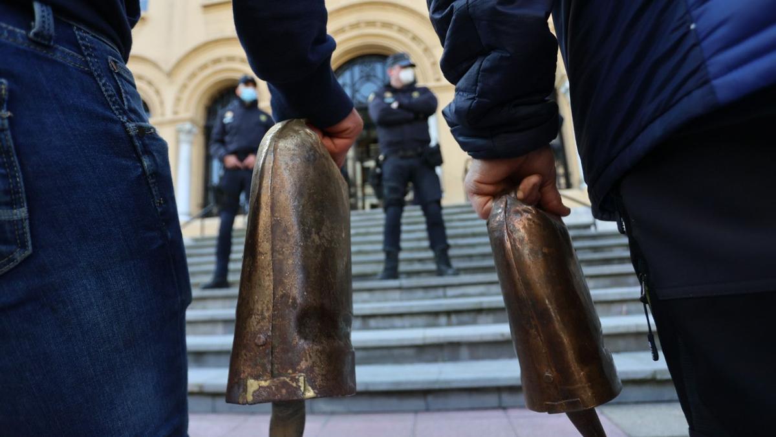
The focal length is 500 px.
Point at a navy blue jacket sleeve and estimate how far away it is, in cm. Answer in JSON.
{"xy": [218, 138], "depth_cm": 483.5}
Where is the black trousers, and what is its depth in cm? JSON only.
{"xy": [228, 213], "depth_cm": 425.9}
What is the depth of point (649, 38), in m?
1.14
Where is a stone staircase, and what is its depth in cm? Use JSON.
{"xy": [431, 321], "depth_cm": 320.2}
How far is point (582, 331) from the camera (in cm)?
138.9
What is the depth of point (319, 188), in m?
1.38
